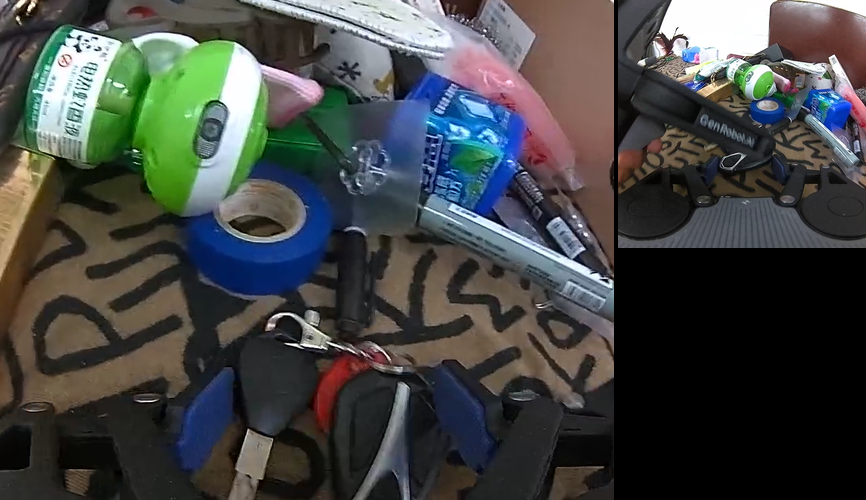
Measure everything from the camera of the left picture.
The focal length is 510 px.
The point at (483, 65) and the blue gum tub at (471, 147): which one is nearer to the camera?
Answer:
The blue gum tub at (471, 147).
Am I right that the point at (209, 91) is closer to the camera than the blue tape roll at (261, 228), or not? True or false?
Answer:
True.
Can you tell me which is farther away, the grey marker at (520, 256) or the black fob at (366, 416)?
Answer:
The grey marker.
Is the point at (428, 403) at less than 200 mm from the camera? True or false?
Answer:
True.
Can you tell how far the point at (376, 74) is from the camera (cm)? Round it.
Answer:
Roughly 27 cm.
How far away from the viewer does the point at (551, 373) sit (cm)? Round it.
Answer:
Roughly 19 cm.
